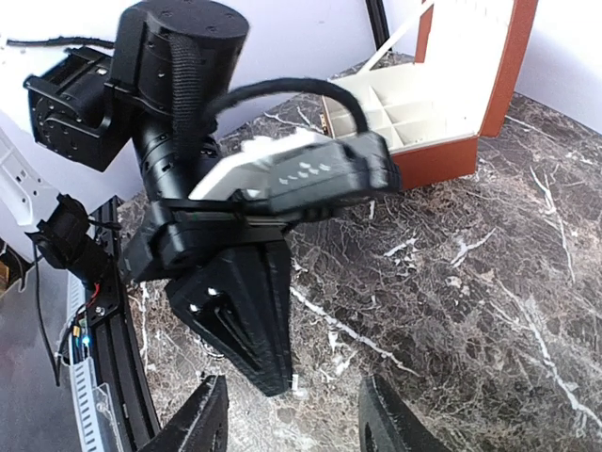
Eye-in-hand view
How far do you reckon the surface at (462, 287) is from the surface at (553, 263)? (in centimetres)
Answer: 10.8
Find the distance between the surface at (462, 287) and the camera. (in centimetres)
Answer: 27.8
How far is it from the surface at (426, 254) over to the surface at (33, 160)? (in centimetres)
Answer: 67.7
how far between the surface at (320, 226) and the surface at (134, 202)
(in centimetres)
Answer: 37.8
how far past the surface at (33, 160) is the surface at (375, 43), depth-wise
(in centimetres)
Answer: 23.6
Find the depth of the surface at (134, 202). (in centimetres)
Answer: 56.2
